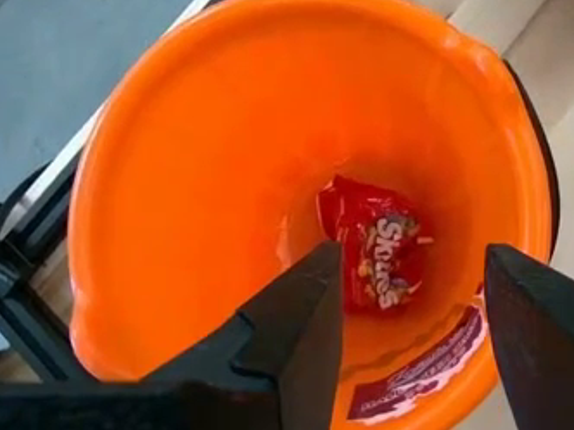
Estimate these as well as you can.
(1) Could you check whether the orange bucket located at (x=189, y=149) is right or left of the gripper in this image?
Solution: Left
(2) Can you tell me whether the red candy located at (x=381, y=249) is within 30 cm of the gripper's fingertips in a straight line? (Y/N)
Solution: Y
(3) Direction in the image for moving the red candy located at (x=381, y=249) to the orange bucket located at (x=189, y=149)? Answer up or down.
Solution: Up
